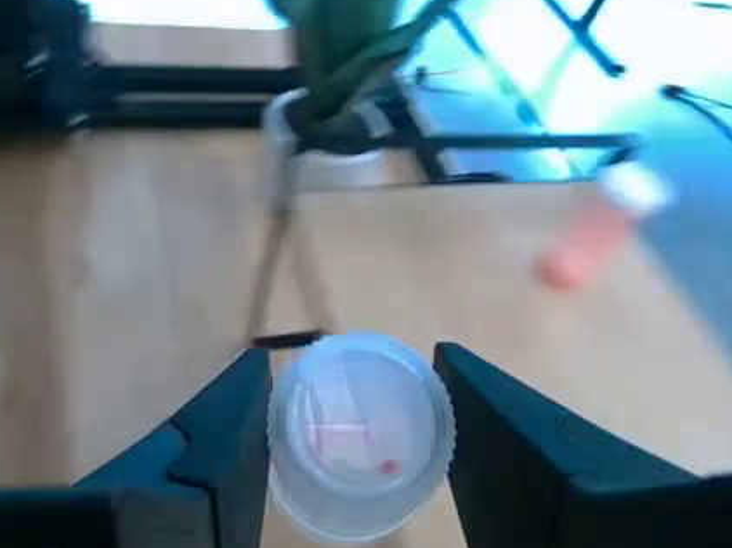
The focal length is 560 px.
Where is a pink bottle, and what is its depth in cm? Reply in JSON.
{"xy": [632, 195], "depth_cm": 23.5}
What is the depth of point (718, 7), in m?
3.174
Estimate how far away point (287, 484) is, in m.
0.092
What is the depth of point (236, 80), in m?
0.547
